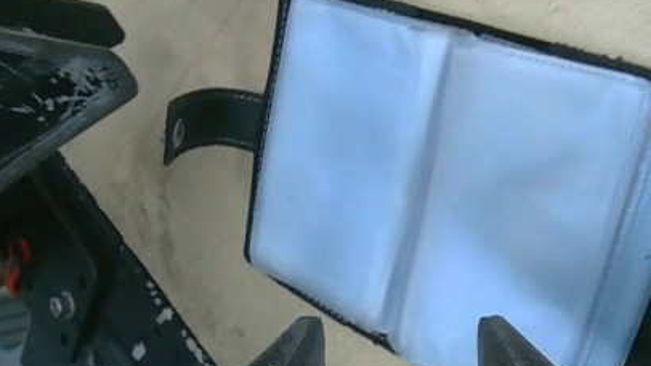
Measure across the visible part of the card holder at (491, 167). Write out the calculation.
Actual span ≈ 9.6 cm
Edges: (407, 356), (495, 31)
Span in the image = √((495 - 407)² + (356 - 31)²) = 337 px
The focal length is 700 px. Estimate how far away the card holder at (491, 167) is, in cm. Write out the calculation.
Depth = focal length × actual span / span in the image = 700 × 9.6 / 337 = 19.9 cm
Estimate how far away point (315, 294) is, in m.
0.237
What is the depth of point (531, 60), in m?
0.176
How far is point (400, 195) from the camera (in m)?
0.207
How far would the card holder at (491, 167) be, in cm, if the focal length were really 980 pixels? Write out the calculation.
Depth = focal length × actual span / span in the image = 980 × 9.6 / 337 = 27.9 cm
